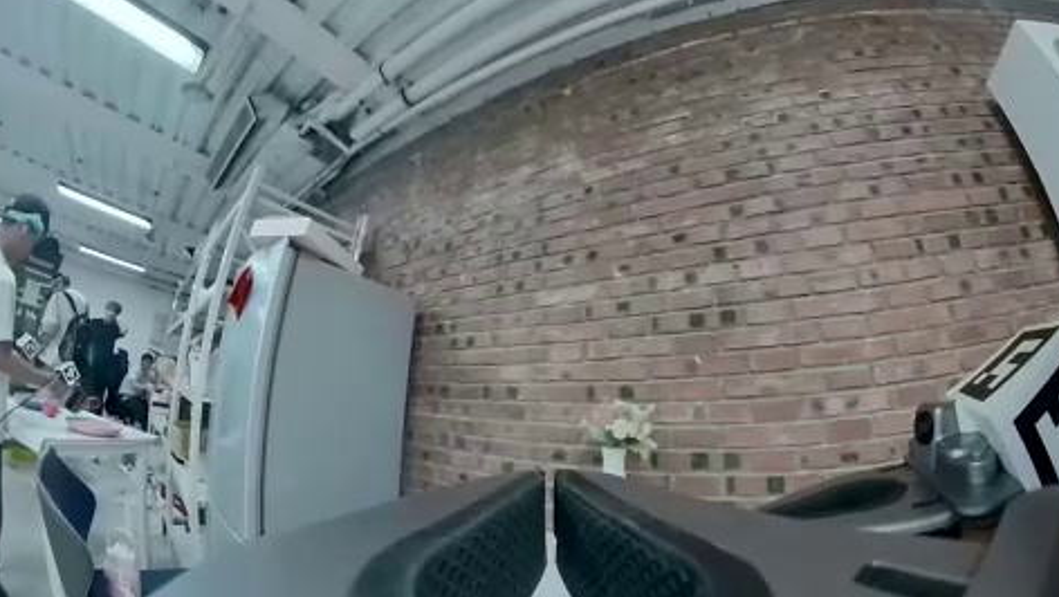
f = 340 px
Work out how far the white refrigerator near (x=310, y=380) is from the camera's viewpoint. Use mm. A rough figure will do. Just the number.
877
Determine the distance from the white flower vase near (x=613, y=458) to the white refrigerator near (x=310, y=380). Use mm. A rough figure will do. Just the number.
885
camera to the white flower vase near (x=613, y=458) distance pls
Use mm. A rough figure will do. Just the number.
771
